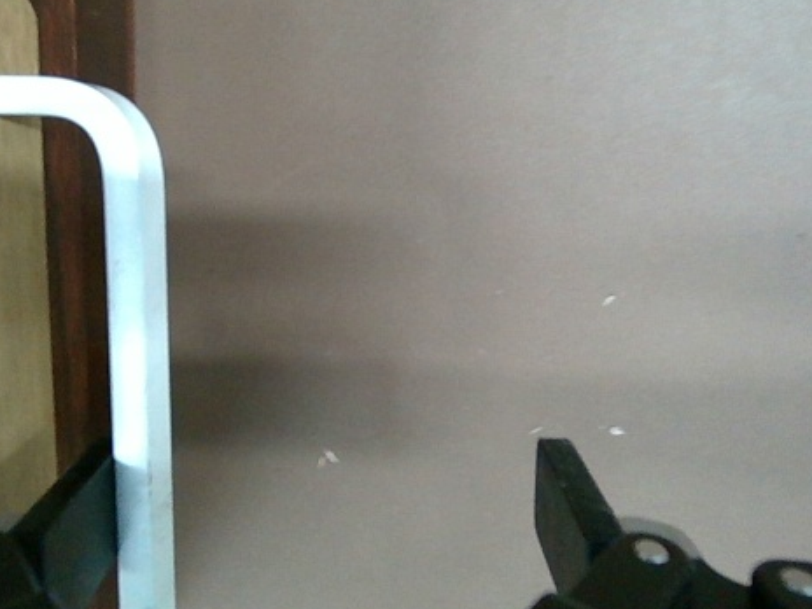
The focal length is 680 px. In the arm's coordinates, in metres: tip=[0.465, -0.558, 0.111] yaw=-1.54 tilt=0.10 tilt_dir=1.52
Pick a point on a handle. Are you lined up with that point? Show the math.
Handle: pixel (137, 319)
Spot straight below the gripper: (385, 348)
Error right in the image: about -0.032 m
Error up in the image: about 0.048 m
Image right, in the arm's axes = (cos(yaw), sin(yaw)) = (cos(-1.54), sin(-1.54)) = (0.031, -1.000)
Image up, in the arm's axes = (-sin(yaw), cos(yaw)) = (1.000, 0.031)
Move = error right * image right + error up * image up = -0.032 * (0.031, -1.000) + 0.048 * (1.000, 0.031) = (0.047, 0.033) m
Goal = tip + move = (0.465, -0.558) + (0.047, 0.033) = (0.512, -0.525) m
Length of the move = sqrt(0.047^2 + 0.033^2) = 0.057 m
Lined up (within 0.02 m)? 0.057 >= 0.02, so no
